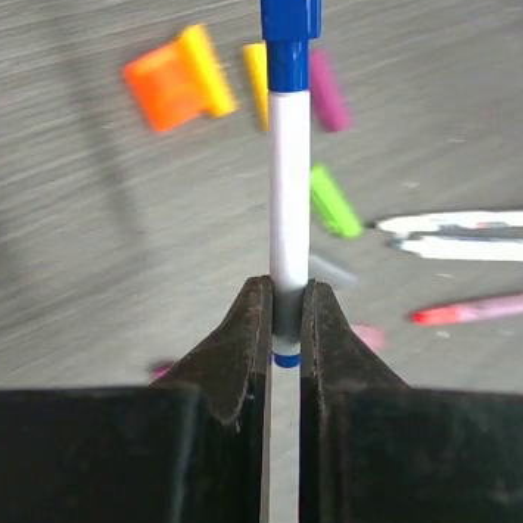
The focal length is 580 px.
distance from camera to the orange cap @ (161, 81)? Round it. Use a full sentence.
The depth of the orange cap @ (161, 81) is 0.25 metres.
